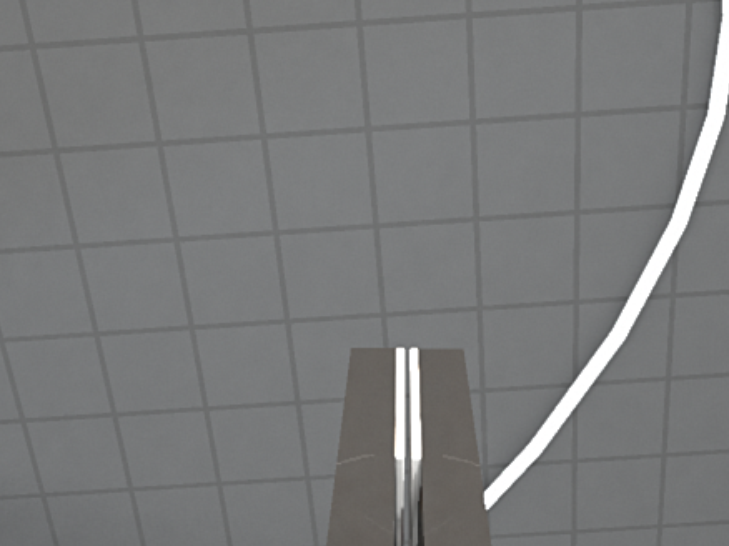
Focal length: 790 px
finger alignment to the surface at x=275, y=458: 2 inches to the left, 6 inches down
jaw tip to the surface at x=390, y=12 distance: 8 inches
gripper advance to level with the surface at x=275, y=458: 8 inches
